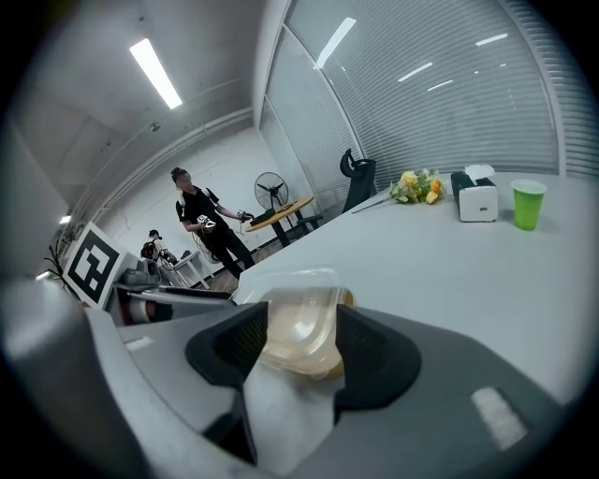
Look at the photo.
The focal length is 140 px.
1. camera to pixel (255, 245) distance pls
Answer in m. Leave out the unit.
3.06
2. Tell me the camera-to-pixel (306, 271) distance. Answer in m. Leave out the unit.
0.33
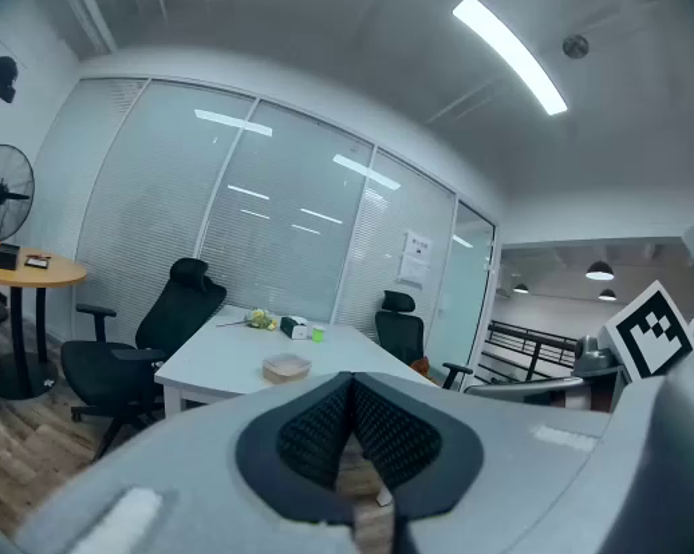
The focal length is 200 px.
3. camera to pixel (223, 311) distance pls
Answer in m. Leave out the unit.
1.08
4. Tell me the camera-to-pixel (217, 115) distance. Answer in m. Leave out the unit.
1.15
